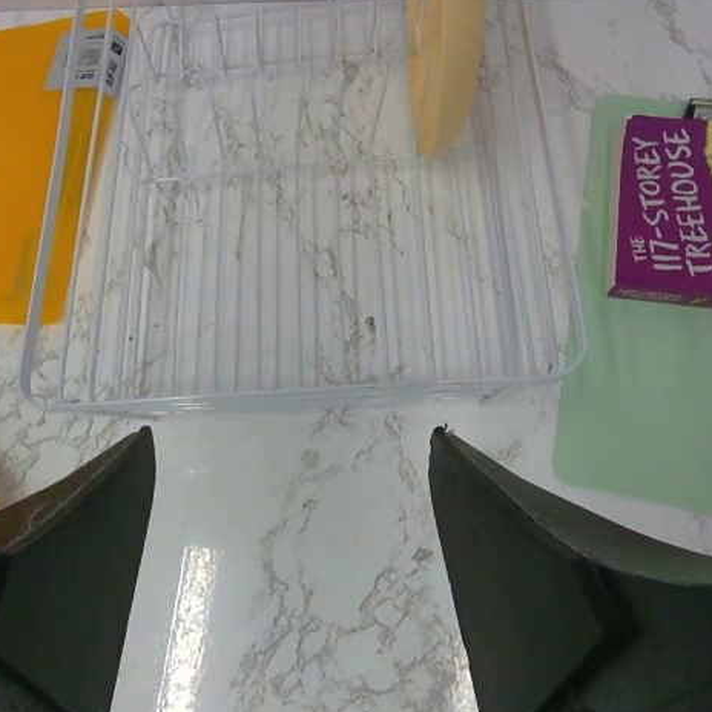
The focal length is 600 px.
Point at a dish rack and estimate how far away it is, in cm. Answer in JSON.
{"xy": [275, 258], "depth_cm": 47.0}
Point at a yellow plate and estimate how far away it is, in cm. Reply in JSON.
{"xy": [445, 23], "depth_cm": 31.5}
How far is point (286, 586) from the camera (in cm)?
39.1
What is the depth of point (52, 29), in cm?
58.5
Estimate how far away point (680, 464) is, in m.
0.38
